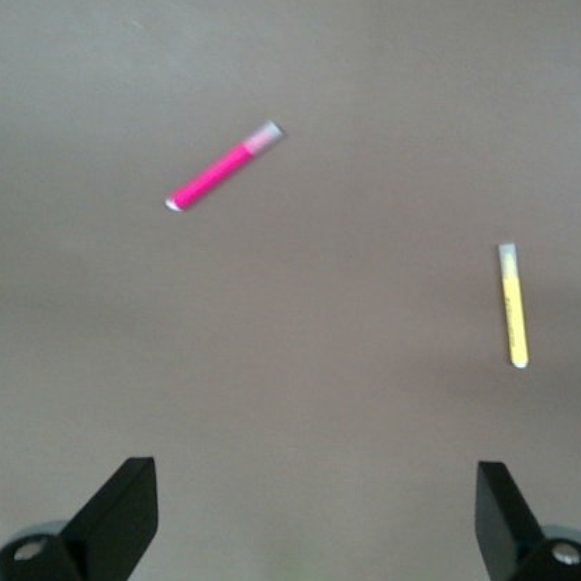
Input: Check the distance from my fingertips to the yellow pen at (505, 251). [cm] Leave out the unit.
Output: 42.8
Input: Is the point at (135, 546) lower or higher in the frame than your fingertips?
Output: lower
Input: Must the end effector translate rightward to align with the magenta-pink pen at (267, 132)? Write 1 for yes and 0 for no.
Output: 0
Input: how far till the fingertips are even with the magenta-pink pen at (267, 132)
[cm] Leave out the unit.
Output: 38.7
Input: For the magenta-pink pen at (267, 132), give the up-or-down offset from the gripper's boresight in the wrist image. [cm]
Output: 15.4 up
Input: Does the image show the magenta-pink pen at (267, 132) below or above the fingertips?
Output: above
